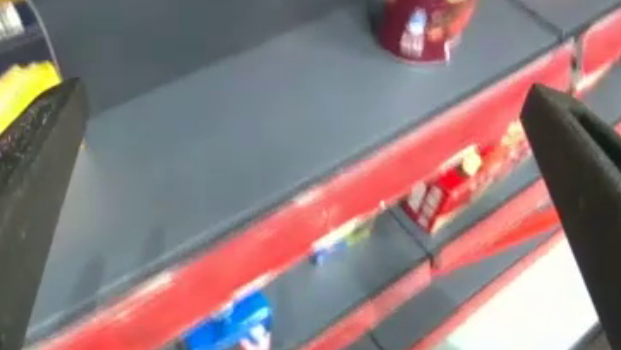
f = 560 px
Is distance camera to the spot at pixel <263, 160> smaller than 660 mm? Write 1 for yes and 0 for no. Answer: 1
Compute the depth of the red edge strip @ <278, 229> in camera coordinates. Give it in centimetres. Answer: 36 cm.
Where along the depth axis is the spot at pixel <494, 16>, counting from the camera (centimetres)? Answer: 49 cm.
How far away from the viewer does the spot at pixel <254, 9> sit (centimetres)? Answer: 46 cm.
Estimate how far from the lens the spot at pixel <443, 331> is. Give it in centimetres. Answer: 124 cm.
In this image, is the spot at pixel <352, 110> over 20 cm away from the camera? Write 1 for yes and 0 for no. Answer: 1
